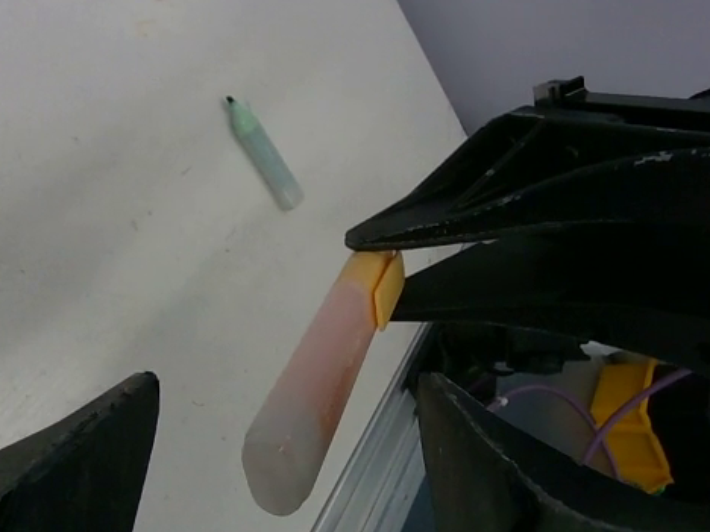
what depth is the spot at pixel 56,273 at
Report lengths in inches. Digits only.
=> 13.6
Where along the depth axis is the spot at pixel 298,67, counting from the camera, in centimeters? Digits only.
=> 54.2
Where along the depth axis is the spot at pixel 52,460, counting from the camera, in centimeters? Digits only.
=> 8.4
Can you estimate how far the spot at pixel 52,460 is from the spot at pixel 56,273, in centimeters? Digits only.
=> 29.6
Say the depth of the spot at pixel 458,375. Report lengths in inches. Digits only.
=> 24.5
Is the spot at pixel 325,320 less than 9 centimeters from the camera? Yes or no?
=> No
